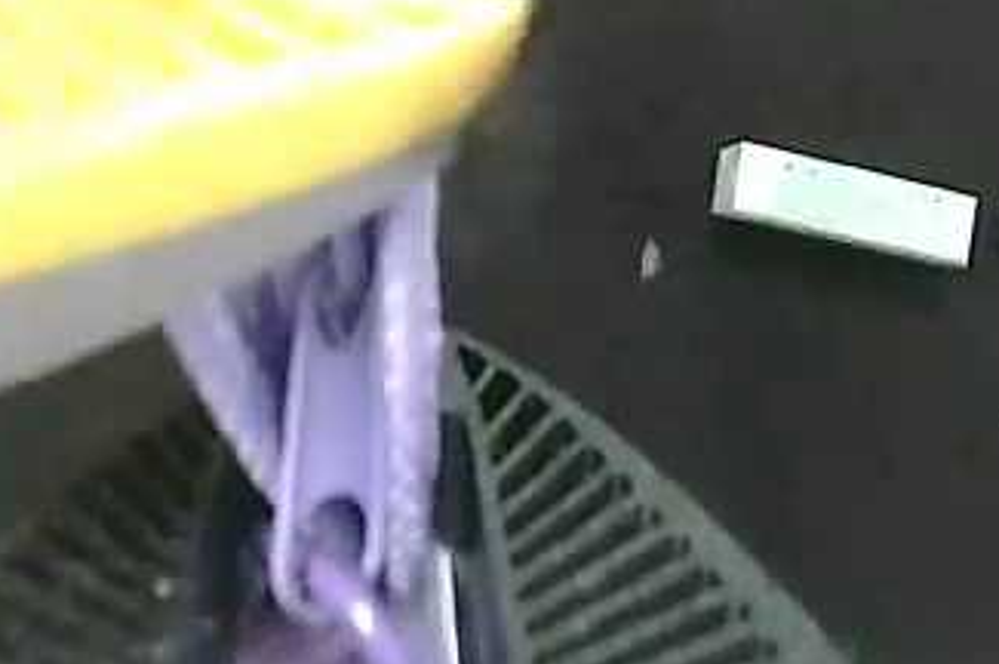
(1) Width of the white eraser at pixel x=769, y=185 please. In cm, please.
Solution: My estimate is 1.9 cm.
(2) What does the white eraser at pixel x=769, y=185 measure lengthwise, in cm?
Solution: I'd put the white eraser at pixel x=769, y=185 at 6.3 cm.
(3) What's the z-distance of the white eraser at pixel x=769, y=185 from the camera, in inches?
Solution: That's 12.8 in.
